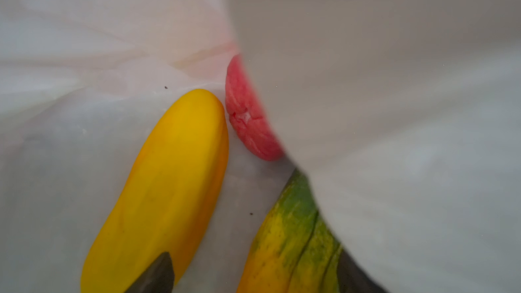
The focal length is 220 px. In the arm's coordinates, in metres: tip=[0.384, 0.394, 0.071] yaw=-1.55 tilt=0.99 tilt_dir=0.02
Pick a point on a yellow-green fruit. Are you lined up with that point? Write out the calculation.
Yellow-green fruit: at (291, 269)
Going straight down, the gripper lands at: (252, 267)
Gap right in the image ≈ 0.020 m
Gap up in the image ≈ 0.000 m
Image right, in the arm's axes = (cos(yaw), sin(yaw)) = (cos(-1.55), sin(-1.55)) = (0.021, -1.000)
Image up, in the arm's axes = (-sin(yaw), cos(yaw)) = (1.000, 0.021)
Move = gap right × image right + gap up × image up = 0.020 × (0.021, -1.000) + 0.000 × (1.000, 0.021) = (0.000, -0.020) m
Goal = tip + move = (0.384, 0.394) + (0.000, -0.020) = (0.384, 0.374) m
Length of the move = √(0.000² + (-0.020)²) = 0.02000 m
Lined up (within 0.02 m)? 0.02000 ≥ 0.02, so no
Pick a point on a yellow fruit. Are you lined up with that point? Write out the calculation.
Yellow fruit: at (167, 189)
Going straight down, the gripper lands at: (252, 267)
Gap right in the image ≈ -0.046 m
Gap up in the image ≈ 0.034 m
Image right, in the arm's axes = (cos(yaw), sin(yaw)) = (cos(-1.55), sin(-1.55)) = (0.021, -1.000)
Image up, in the arm's axes = (-sin(yaw), cos(yaw)) = (1.000, 0.021)
Move = gap right × image right + gap up × image up = -0.046 × (0.021, -1.000) + 0.034 × (1.000, 0.021) = (0.033, 0.047) m
Goal = tip + move = (0.384, 0.394) + (0.033, 0.047) = (0.417, 0.441) m
Length of the move = √(0.033² + 0.047²) = 0.057 m
Lined up (within 0.02 m)? 0.057 ≥ 0.02, so no
